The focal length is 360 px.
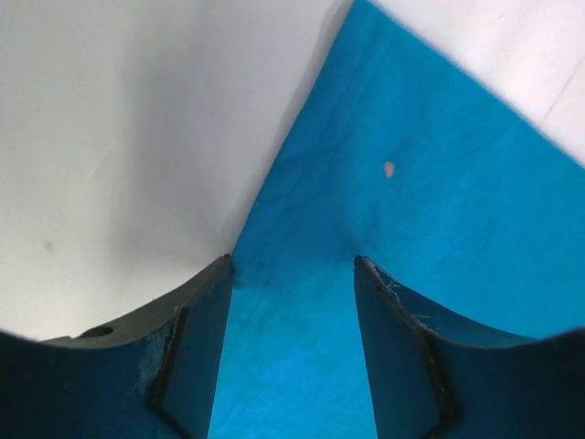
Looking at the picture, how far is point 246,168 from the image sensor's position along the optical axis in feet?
0.45

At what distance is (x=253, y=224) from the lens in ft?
0.48

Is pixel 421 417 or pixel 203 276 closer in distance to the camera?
pixel 421 417

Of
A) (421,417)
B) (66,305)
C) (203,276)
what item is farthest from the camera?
(66,305)

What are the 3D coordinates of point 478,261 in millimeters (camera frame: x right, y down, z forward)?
(84, 18, 164)

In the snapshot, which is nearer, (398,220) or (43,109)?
(43,109)

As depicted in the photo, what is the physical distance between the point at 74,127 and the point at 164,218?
4.4cm

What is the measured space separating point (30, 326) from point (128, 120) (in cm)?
9.9

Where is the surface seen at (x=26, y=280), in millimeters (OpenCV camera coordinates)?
(-108, 23, 142)

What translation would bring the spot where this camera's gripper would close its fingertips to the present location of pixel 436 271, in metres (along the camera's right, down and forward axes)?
(0.066, 0.005, 0.014)

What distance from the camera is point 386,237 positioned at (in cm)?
15.4

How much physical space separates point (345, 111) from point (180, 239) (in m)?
0.08

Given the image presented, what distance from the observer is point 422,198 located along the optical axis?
15.0 centimetres

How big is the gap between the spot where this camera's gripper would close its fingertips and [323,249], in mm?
15

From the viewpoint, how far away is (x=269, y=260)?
151mm

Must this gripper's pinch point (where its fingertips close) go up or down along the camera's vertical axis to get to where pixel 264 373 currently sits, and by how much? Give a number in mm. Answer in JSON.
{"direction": "down", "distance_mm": 55}

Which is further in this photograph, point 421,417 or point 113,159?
point 113,159

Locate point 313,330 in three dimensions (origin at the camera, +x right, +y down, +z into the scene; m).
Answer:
(0.008, 0.050, 0.165)

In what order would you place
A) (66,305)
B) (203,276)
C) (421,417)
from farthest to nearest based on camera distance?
1. (66,305)
2. (203,276)
3. (421,417)

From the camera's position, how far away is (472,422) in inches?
2.29

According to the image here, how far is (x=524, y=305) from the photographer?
0.18m

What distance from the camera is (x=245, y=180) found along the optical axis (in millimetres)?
139

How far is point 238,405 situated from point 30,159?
0.14 metres

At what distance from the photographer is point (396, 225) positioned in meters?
0.15

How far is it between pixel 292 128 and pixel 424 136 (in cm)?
5.3

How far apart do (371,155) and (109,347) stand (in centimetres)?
11.3

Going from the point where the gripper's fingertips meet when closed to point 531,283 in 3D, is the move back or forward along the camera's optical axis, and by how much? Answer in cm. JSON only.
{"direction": "forward", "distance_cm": 2.3}
